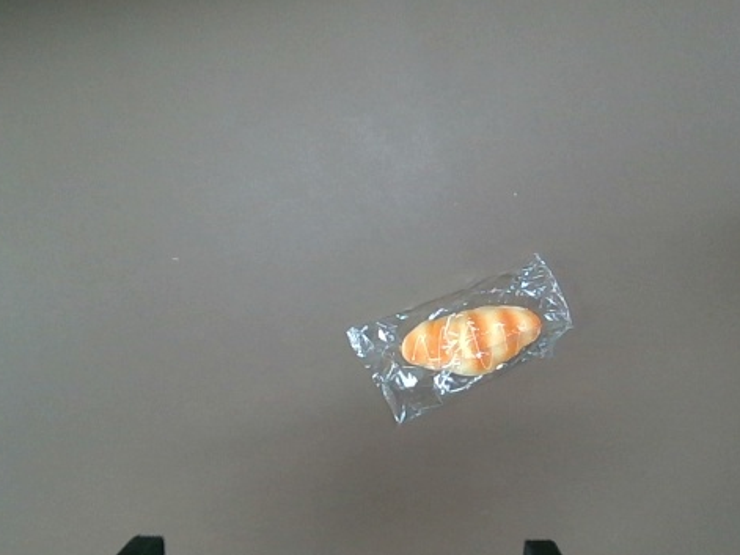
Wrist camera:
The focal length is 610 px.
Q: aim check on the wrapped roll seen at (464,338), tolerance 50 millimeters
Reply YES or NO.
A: NO
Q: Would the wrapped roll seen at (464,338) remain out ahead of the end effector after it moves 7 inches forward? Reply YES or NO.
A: YES
